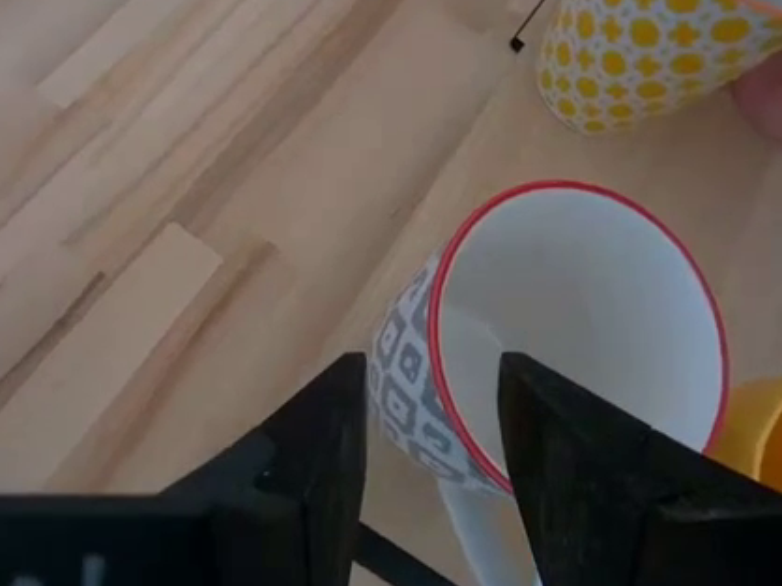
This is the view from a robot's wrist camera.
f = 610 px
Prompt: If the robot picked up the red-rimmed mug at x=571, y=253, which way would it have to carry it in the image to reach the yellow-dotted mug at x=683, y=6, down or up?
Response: up

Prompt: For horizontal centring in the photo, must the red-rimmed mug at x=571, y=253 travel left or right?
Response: left

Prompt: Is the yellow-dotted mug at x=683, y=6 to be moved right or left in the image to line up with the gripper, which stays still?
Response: left

